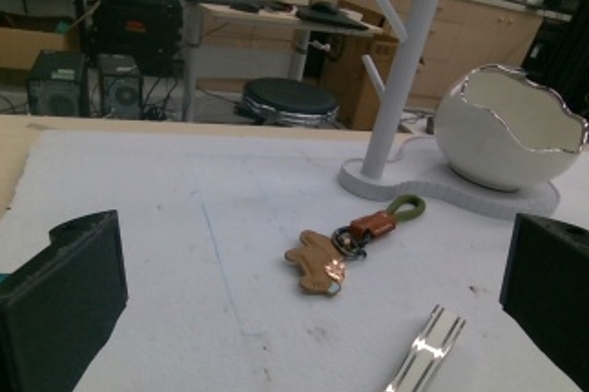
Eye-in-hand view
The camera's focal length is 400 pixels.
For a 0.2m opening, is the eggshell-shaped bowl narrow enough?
yep
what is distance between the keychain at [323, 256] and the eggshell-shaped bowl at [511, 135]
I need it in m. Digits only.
0.213
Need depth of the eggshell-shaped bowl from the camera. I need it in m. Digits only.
0.343
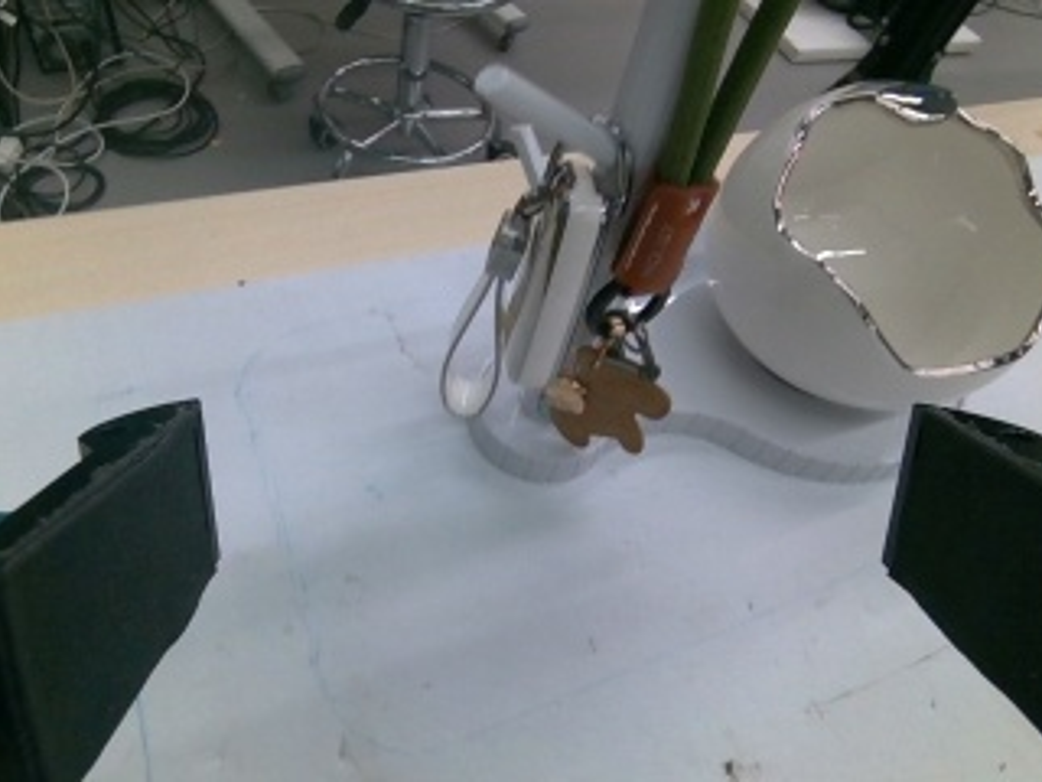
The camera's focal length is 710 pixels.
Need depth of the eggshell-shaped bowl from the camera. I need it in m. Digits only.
0.321
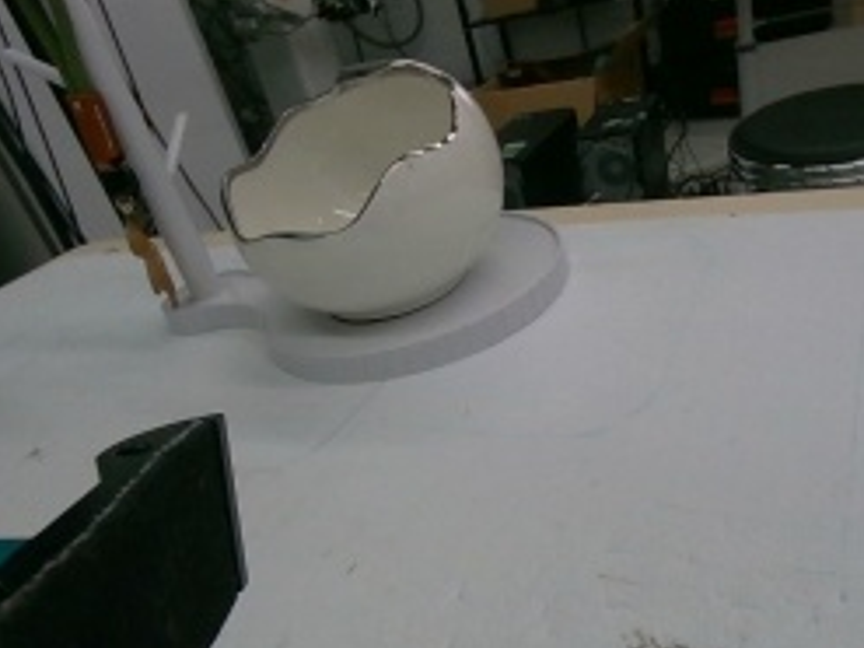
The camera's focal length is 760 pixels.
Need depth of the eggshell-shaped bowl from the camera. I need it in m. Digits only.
0.326
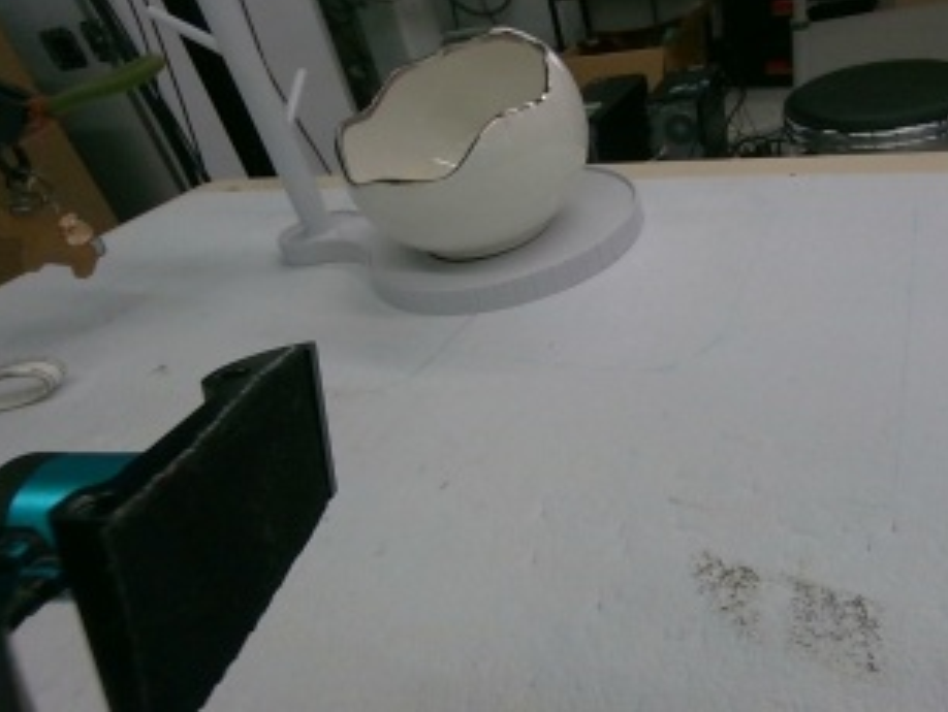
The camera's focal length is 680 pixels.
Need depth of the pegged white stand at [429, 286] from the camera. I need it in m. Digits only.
0.356
